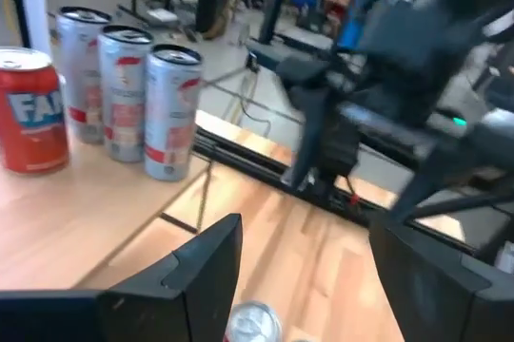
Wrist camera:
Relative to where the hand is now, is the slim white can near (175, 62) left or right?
left
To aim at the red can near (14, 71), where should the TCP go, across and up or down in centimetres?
left 24.9, up 4.8
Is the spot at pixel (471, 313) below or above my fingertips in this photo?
below
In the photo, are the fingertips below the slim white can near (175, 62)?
yes
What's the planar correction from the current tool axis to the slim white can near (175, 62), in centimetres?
left 11.5, up 5.6
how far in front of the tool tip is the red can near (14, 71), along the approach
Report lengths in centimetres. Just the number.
19.3
